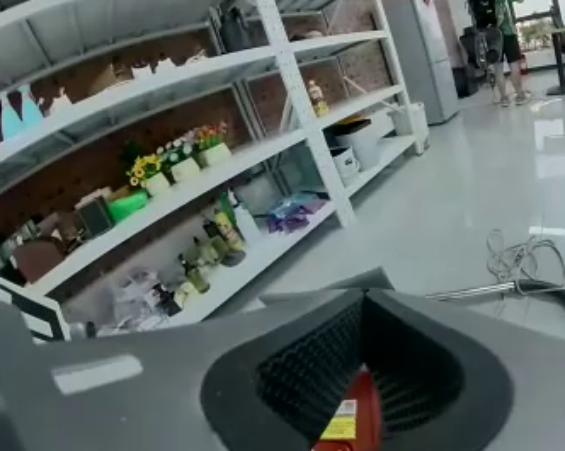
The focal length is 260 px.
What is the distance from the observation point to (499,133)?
1381 mm

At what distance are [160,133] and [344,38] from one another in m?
1.148

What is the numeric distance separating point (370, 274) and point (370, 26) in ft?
9.048

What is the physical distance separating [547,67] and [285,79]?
487.9 centimetres

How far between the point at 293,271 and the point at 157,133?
1.032 m

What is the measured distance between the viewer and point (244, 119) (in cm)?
158.9

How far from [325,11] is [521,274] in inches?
89.41

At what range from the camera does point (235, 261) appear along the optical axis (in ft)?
3.844

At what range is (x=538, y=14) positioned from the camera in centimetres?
194.2

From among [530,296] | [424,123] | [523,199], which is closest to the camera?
[530,296]

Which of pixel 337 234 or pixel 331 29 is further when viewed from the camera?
pixel 331 29

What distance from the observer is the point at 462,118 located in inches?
78.84

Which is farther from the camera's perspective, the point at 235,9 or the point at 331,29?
the point at 331,29

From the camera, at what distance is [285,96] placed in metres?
1.738

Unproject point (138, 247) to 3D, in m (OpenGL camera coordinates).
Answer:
(-0.765, -0.130, -1.397)

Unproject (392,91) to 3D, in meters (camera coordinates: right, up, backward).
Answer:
(0.694, 0.899, -1.446)

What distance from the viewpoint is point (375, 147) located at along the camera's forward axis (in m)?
1.411

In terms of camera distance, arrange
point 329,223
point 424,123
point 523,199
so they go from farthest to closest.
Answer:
1. point 424,123
2. point 329,223
3. point 523,199

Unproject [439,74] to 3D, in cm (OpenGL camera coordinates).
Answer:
(147.2, 148.6, -189.8)

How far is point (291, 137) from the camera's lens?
44.24 inches

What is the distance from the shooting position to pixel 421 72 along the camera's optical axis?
192.2 cm

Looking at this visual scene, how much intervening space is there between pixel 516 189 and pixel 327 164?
0.947m

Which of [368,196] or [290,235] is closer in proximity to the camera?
[290,235]
